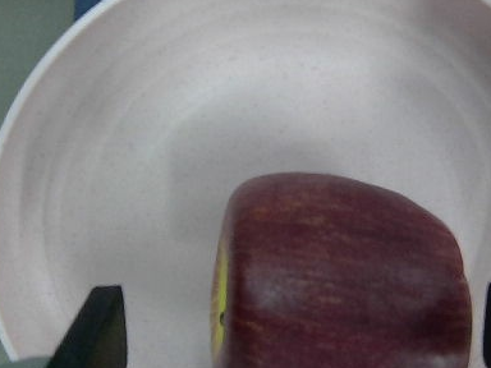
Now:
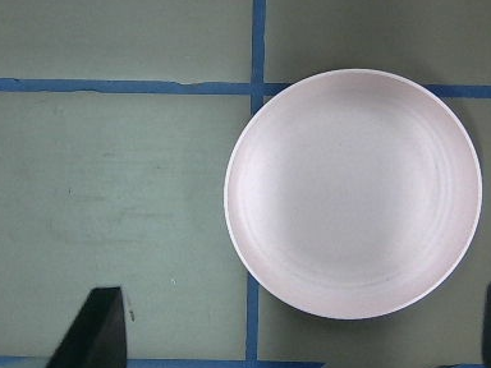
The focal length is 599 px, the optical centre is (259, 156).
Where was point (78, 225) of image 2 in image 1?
out of view
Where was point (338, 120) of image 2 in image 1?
[281, 73]
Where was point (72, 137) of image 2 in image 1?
out of view
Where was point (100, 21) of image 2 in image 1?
out of view
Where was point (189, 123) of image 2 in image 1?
out of view
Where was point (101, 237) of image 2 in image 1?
out of view
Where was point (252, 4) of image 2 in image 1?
out of view
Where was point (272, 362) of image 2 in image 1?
out of view
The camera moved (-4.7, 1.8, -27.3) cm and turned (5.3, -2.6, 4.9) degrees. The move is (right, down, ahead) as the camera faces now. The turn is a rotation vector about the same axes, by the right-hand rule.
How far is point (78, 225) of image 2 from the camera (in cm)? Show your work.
Match in image 1: out of view, so can't triangulate
Depth ≈ 49.3 cm
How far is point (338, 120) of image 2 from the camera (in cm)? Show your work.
Match in image 1: (281, 73)
Lens distortion: small
Without the rotation = (281, 73) rotated by (-5.3, 2.6, -4.9) degrees = (303, 126)
Disparity in x = 303 - 338 = -35 px
Pixels from centre = 303 - 259 = 44 px
Depth = (focal length · move right - pixels from centre · move ahead) / disparity = (599 · (-4.7) - 44 · (-27.3)) / (-35) = (-2815.3 - (-1201.2)) / (-35) = -1614.1 / (-35) = 46.1 cm
